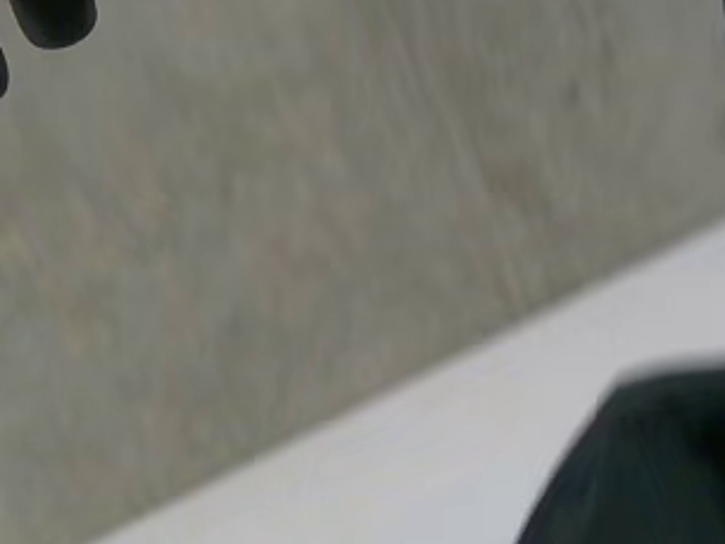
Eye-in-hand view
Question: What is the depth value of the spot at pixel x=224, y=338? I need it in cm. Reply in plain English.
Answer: The depth of the spot at pixel x=224, y=338 is 68.5 centimetres.

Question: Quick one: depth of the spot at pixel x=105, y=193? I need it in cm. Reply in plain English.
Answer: The spot at pixel x=105, y=193 lies at roughly 64.3 centimetres from the camera.

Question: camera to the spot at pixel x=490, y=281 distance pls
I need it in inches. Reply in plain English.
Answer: The spot at pixel x=490, y=281 lies at roughly 28.8 inches from the camera.

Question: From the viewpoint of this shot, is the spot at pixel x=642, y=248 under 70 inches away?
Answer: yes

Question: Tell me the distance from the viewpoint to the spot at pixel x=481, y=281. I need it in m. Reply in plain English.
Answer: The spot at pixel x=481, y=281 is at a depth of 0.729 metres.

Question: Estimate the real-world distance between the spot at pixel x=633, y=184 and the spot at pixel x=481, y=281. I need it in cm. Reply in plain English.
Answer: The distance of the spot at pixel x=633, y=184 from the spot at pixel x=481, y=281 is about 14.4 centimetres.

